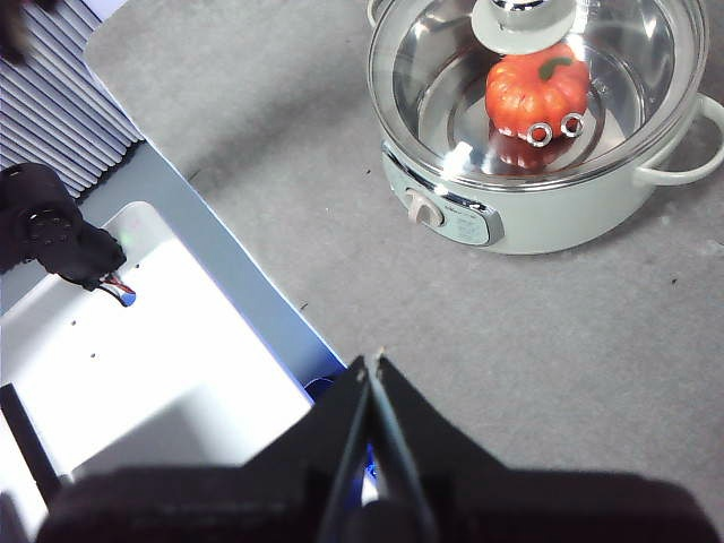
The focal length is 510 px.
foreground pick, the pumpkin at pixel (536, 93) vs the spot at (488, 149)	pumpkin at pixel (536, 93)
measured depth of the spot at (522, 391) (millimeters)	426
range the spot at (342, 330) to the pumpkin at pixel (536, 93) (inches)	10.4
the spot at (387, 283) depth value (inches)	19.3
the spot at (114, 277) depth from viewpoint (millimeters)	553
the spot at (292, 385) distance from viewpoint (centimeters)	46.9
